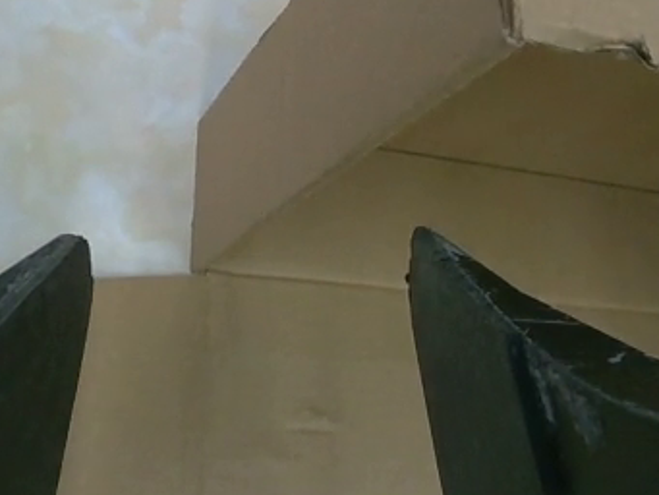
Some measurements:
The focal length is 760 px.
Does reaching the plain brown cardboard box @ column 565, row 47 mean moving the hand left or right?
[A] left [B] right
[B] right
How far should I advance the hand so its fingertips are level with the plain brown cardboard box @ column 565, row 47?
0.8 cm
